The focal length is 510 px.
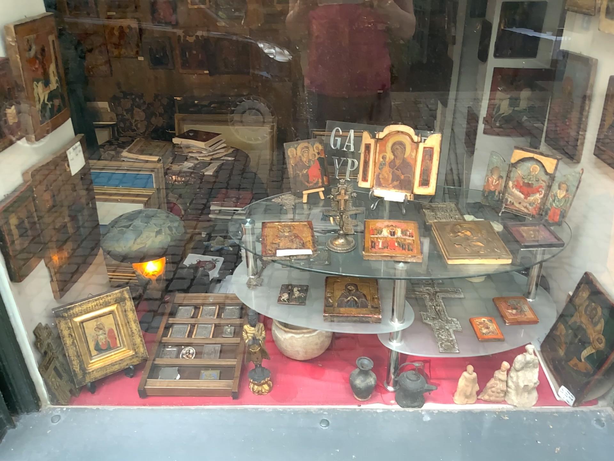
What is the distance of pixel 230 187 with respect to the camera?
40.4 inches

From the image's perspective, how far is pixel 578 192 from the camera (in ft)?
4.57

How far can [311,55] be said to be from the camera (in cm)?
89

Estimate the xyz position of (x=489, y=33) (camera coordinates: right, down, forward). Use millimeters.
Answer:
(325, -341, 885)

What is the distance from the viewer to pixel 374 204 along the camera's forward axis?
139 centimetres

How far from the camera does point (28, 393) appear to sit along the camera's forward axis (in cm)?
126

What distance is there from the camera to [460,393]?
1.34 meters

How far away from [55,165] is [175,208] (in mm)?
418

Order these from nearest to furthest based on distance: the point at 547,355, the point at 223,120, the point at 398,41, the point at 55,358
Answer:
the point at 398,41 < the point at 223,120 < the point at 55,358 < the point at 547,355

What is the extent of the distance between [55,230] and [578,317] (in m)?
1.38

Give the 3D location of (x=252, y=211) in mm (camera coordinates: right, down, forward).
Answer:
(-135, -53, 1381)

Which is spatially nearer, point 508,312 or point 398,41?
point 398,41

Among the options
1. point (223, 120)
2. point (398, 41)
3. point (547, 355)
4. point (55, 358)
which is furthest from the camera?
point (547, 355)

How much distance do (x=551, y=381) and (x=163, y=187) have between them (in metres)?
1.10

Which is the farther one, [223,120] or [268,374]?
[268,374]

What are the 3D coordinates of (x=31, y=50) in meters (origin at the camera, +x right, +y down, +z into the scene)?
(-0.64, -0.42, 1.20)

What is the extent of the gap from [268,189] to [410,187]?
0.29 metres

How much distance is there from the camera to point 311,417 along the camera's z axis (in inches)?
49.8

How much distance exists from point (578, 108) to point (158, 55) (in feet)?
2.51

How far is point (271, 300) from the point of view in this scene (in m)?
1.42

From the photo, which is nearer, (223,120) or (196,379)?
(223,120)

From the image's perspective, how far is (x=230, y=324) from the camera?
1584mm

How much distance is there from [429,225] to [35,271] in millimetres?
962
